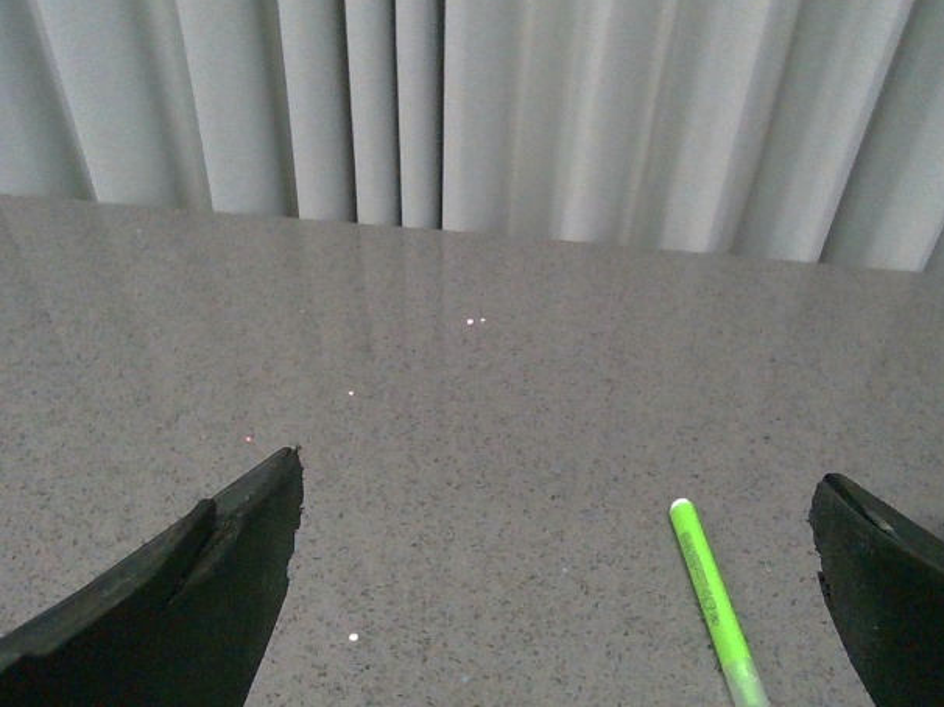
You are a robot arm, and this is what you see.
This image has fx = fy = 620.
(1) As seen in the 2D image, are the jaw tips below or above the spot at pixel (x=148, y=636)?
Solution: In the 2D image, the jaw tips are above the spot at pixel (x=148, y=636).
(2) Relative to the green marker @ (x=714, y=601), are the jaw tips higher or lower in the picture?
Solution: The jaw tips are higher in the picture.
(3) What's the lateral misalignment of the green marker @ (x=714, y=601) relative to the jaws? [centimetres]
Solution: Roughly 10.2cm to the right.
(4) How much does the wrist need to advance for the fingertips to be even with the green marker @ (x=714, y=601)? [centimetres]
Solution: Roughly 13.0cm.
